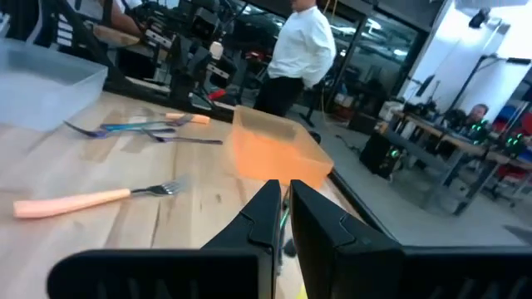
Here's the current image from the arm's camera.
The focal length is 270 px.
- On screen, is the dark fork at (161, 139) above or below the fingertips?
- Above
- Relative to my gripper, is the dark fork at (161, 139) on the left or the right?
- Left
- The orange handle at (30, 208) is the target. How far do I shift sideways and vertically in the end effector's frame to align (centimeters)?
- Left 22.8 cm; down 8.4 cm
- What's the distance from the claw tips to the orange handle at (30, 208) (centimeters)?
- 27.0 cm
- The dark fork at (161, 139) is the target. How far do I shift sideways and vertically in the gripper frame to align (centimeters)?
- Left 18.9 cm; down 9.3 cm
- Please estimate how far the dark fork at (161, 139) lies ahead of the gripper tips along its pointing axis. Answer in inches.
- 13.6 in
